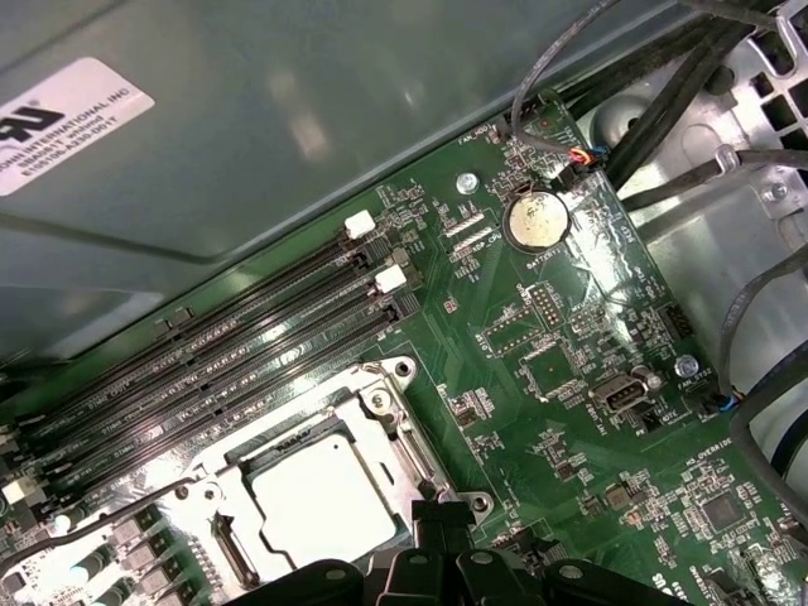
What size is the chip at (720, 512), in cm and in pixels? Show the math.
Real span ≈ 1.2 cm
Edges: (707, 519), (737, 504)
Span in the image = sqrt((737 - 707)^2 + (519 - 504)^2) = 34 px
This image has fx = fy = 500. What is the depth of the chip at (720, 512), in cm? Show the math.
Distance = focal length * real span / span in the image = 500 * 1.2 / 34 = 17.6 cm
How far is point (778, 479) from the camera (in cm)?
16.8
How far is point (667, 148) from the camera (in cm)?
19.3
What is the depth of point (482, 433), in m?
0.18
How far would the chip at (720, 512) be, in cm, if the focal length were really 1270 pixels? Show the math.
Distance = focal length * real span / span in the image = 1270 * 1.2 / 34 = 44.8 cm
